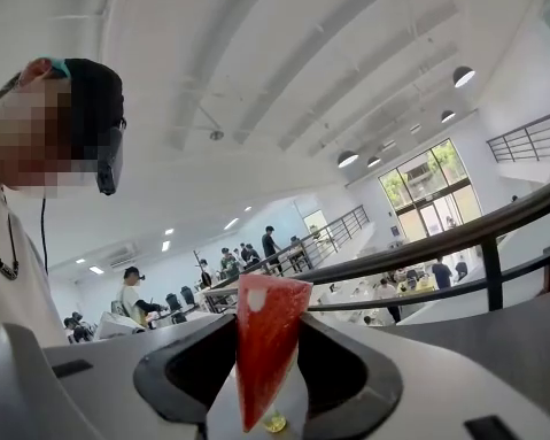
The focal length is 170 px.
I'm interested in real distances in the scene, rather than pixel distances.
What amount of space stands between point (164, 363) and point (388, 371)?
7.7 centimetres

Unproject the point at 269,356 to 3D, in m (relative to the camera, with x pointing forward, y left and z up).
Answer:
(0.075, 0.002, -0.071)

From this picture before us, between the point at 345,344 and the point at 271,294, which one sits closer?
the point at 345,344

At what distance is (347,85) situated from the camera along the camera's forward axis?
2626mm

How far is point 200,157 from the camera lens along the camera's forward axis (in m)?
2.942

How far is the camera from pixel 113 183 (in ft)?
0.799

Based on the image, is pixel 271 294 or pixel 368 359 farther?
pixel 271 294

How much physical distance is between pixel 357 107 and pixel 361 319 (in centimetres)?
432.6

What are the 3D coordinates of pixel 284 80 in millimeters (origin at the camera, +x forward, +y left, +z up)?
(2305, -156, 2135)

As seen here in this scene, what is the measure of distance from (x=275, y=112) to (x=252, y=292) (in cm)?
338.8

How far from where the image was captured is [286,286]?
84 mm

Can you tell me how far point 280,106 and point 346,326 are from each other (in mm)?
3377

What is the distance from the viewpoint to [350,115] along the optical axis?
3412 millimetres

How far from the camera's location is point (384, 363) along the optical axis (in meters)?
0.043

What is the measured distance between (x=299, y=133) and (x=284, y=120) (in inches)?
19.73

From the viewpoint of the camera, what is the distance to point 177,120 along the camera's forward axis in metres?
2.117

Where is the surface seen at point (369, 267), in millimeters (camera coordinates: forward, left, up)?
(558, -334, -162)

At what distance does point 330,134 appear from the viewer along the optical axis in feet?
12.667

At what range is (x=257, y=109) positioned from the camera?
2.648 meters

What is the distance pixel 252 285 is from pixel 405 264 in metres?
0.567
